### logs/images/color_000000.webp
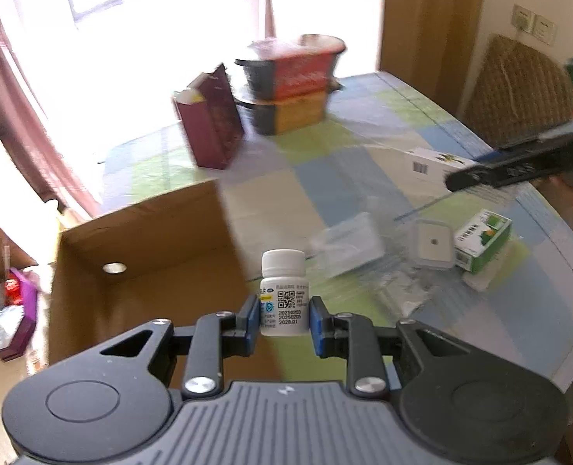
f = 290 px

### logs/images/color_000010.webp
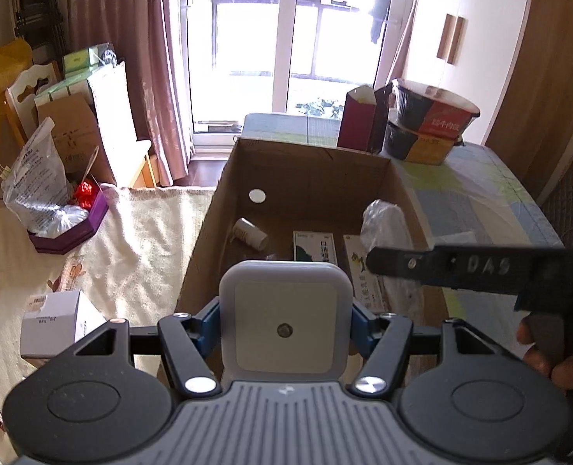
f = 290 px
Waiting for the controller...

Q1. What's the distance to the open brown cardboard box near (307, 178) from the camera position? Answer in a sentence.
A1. In camera coordinates, the open brown cardboard box near (307, 178) has a depth of 399 mm.

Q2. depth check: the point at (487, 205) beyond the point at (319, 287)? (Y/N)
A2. Y

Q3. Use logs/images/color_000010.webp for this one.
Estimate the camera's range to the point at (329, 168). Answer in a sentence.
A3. In camera coordinates, the point at (329, 168) has a depth of 384 mm.

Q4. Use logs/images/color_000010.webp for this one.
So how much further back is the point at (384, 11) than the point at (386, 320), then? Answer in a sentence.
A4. The distance from the camera to the point at (384, 11) exceeds that to the point at (386, 320) by 1223 mm.

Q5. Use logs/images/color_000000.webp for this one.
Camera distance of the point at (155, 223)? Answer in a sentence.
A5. The point at (155, 223) has a depth from the camera of 311 mm.

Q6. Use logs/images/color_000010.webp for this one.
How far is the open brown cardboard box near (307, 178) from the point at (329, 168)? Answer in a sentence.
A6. The Euclidean distance from the open brown cardboard box near (307, 178) to the point at (329, 168) measures 34 mm.

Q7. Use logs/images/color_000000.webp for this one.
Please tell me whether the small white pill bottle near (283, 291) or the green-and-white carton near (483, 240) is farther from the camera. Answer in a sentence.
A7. Of the small white pill bottle near (283, 291) and the green-and-white carton near (483, 240), the one with the larger depth is the green-and-white carton.

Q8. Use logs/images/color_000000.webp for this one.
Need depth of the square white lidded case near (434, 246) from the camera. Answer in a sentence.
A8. The z-distance from the camera to the square white lidded case near (434, 246) is 329 mm.

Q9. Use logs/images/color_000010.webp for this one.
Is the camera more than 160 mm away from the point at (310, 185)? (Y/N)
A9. Y

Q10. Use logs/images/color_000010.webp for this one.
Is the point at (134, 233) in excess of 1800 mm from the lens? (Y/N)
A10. N

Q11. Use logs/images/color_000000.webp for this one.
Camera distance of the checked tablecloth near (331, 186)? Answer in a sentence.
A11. The checked tablecloth near (331, 186) appears at a camera distance of 460 mm.

